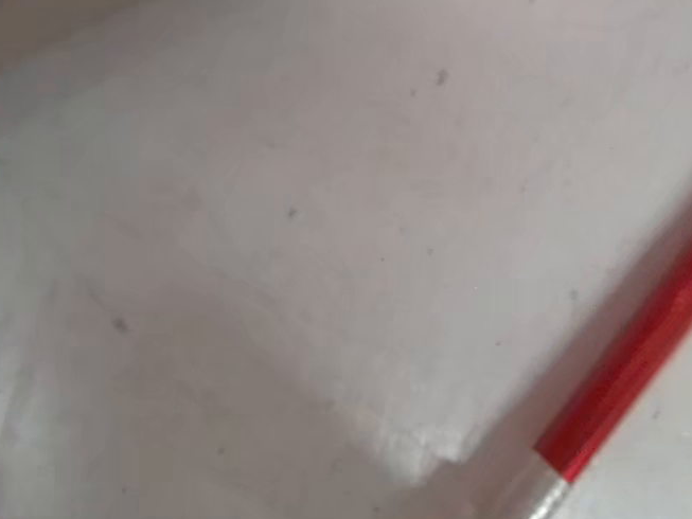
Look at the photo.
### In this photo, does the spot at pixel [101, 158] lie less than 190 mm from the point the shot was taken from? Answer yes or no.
Yes

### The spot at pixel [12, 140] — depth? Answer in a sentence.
The spot at pixel [12, 140] sits about 86 mm away.

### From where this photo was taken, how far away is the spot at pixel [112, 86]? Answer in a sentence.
The spot at pixel [112, 86] sits about 86 mm away.

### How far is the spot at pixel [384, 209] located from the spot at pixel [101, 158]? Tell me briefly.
Roughly 34 mm in a straight line.

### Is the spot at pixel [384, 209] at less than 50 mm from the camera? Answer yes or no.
No

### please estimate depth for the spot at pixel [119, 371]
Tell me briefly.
About 92 mm from the camera.

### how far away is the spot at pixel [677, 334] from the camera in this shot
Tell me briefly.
Somewhere near 105 mm.

